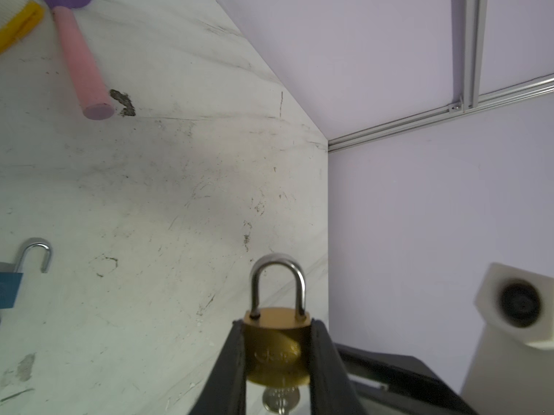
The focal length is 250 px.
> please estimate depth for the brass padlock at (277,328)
Somewhere near 8.4 cm.
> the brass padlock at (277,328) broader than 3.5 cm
no
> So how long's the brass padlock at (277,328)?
4.9 cm, roughly.
